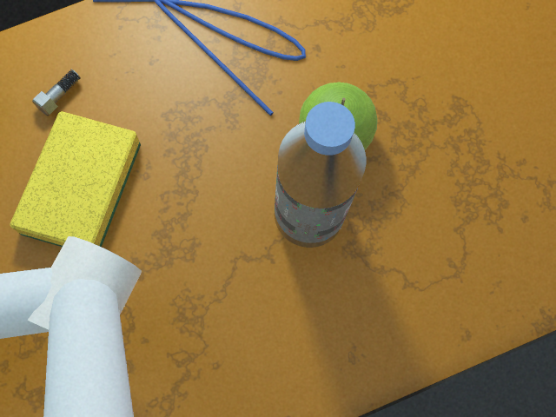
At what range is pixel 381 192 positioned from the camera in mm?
565

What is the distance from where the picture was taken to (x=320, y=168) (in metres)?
0.411

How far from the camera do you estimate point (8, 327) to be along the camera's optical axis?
0.405 meters

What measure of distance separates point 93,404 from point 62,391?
2.2 centimetres

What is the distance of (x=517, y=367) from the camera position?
20.00 inches

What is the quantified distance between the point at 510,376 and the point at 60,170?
0.401 meters

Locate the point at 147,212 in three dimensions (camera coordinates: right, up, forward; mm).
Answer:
(-112, -3, 553)

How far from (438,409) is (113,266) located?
27.1 cm

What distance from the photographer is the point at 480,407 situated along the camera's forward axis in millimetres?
498

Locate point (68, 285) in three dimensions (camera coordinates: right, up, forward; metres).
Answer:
(-0.132, -0.048, 0.403)

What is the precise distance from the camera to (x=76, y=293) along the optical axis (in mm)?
390

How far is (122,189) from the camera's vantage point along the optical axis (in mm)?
553

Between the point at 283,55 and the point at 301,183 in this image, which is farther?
the point at 283,55

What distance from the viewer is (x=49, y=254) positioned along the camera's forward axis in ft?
1.768

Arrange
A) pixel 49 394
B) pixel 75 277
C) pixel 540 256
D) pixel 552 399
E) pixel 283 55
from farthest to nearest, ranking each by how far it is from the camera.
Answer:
pixel 283 55 > pixel 540 256 > pixel 552 399 > pixel 75 277 > pixel 49 394

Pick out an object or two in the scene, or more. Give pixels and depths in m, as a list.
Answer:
- sponge (76, 182): 0.533 m
- bolt (56, 93): 0.571 m

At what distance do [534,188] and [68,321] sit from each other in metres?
0.411

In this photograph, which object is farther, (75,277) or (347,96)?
(347,96)
